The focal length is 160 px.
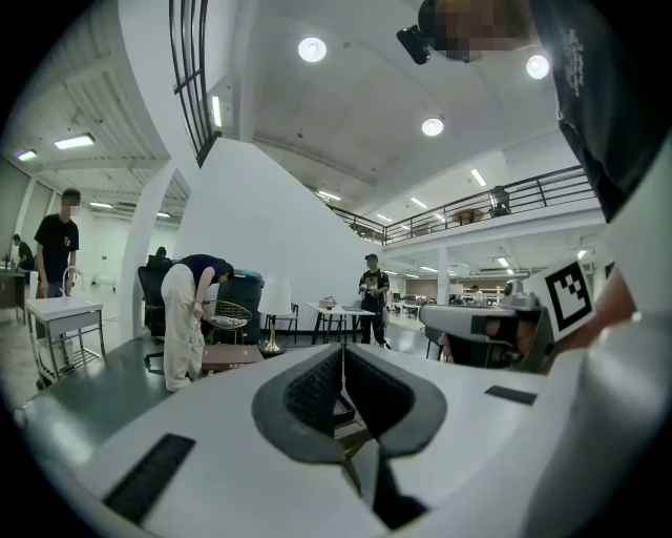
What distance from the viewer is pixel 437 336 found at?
5.652 ft

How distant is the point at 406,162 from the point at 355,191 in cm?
309.9

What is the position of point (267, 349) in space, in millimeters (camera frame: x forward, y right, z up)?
(661, -334, -385)

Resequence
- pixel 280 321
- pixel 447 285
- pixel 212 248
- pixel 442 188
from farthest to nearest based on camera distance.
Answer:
pixel 442 188 > pixel 447 285 > pixel 280 321 > pixel 212 248

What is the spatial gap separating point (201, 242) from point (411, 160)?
6.784m

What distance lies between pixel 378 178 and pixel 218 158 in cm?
626.4

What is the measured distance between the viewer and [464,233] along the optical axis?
3.341m

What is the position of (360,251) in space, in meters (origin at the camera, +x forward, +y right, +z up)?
(3.750, 0.536, 0.385)

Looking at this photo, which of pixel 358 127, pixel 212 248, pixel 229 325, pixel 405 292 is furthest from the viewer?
pixel 405 292

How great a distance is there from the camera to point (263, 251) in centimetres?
266.9

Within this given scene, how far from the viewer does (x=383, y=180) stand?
6.477 m

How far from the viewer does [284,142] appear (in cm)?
507.4

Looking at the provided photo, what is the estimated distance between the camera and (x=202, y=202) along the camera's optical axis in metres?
2.143

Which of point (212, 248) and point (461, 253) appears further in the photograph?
point (461, 253)

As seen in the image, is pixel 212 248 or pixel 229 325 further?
pixel 212 248

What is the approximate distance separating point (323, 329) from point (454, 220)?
476.8 cm

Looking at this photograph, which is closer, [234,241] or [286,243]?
[234,241]

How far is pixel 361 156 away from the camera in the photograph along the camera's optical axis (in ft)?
17.821

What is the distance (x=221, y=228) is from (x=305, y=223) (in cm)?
156.1

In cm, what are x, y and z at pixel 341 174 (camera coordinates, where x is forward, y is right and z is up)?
(658.2, 15.9, 420.7)

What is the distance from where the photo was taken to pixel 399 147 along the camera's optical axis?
4.644 metres

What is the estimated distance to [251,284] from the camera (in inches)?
74.80

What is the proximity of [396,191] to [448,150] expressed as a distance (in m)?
2.721
